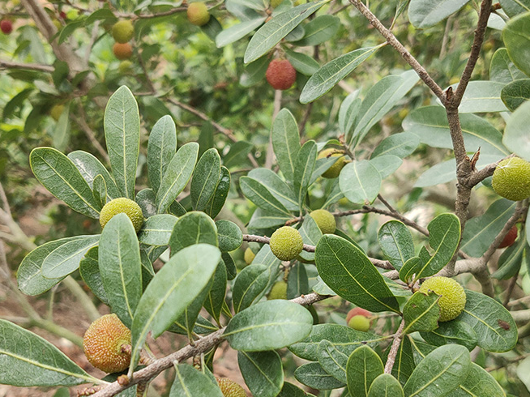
Input: For a two-finger grasp, how wide is the unripe bayberry fruit seen at x=107, y=344? Roughly is fine. Don't use digits.
Output: two centimetres
Input: Estimate the camera's range to the unripe bayberry fruit seen at x=107, y=344. Roughly is fine. Don't use digits.
Output: twenty-one centimetres
